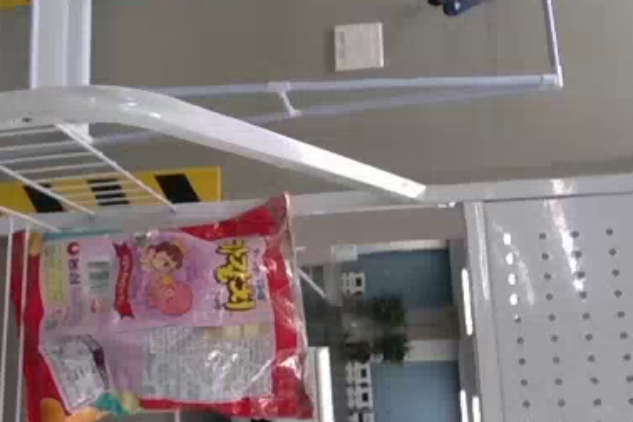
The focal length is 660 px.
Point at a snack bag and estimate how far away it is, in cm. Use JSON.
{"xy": [183, 317], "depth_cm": 48.2}
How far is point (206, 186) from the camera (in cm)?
165.9
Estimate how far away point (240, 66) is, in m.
1.70
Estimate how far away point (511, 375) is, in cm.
50.2
